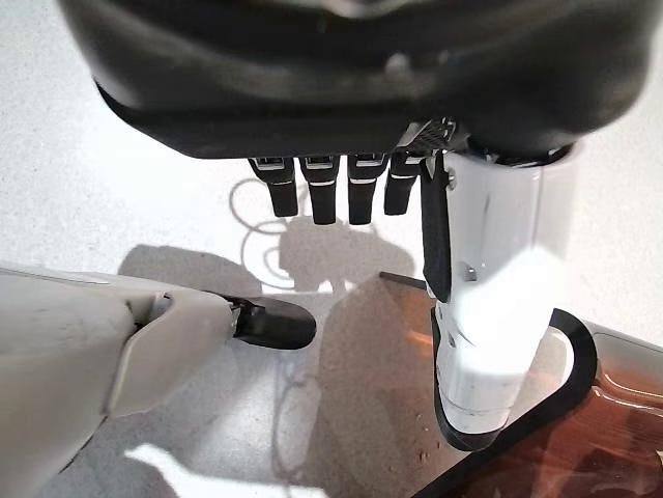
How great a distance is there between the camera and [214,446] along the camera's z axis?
16.63 inches

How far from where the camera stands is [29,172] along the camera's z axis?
438 millimetres

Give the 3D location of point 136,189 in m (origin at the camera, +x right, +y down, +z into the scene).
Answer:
(-0.279, -0.075, 0.459)

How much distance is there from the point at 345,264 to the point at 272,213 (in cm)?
13.0

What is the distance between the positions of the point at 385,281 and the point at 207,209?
279 mm

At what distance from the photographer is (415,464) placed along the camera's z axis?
466mm

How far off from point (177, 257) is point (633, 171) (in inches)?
31.56

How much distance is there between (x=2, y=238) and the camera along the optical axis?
1.380 feet

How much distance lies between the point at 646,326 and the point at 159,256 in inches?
31.57

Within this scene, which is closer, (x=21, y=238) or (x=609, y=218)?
(x=21, y=238)

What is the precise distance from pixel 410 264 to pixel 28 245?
515 millimetres

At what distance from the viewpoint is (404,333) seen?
1.633 feet

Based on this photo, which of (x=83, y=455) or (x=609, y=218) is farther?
(x=609, y=218)

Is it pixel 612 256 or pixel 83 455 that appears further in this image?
pixel 612 256

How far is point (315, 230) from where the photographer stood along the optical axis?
0.499m

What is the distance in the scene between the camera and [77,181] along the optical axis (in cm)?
44.7

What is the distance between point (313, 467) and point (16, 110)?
0.619 meters

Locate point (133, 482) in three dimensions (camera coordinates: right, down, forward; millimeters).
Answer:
(-247, 284, 399)

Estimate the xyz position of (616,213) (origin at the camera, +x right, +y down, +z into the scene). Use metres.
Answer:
(0.499, -0.057, 0.603)

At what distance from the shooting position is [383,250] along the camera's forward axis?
516 mm

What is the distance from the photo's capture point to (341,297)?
0.489 m
